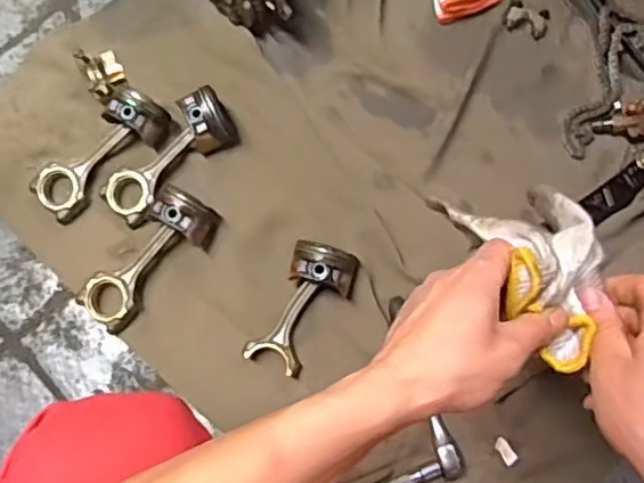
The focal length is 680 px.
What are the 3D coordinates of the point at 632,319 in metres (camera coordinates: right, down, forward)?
(0.207, 0.052, 0.454)

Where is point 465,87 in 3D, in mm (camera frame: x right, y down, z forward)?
(172, -185, 814)

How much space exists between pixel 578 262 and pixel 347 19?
1.620ft

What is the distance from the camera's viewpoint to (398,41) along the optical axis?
83.4cm

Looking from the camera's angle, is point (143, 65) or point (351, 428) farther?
point (143, 65)

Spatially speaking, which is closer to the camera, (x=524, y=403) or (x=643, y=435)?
(x=643, y=435)

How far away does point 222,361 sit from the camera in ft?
2.41

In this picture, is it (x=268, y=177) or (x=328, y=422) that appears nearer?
(x=328, y=422)

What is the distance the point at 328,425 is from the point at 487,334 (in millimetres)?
113

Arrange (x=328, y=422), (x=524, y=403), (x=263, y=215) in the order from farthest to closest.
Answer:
(x=263, y=215)
(x=524, y=403)
(x=328, y=422)

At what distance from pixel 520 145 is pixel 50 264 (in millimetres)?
560

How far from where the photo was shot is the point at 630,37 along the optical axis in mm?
800

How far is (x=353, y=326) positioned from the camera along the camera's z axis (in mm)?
742

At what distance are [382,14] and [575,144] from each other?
0.922ft

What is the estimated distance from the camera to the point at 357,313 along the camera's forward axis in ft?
2.44

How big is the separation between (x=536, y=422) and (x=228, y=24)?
22.76 inches

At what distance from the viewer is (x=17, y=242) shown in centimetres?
77.6

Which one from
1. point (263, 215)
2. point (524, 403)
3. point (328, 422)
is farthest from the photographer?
point (263, 215)

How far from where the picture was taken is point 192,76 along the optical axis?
817mm

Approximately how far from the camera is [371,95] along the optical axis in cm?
81.6

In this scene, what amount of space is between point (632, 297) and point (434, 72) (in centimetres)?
44.6

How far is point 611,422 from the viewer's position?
40.7 centimetres

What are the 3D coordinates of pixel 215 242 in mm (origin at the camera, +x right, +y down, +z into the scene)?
(-120, 1, 765)
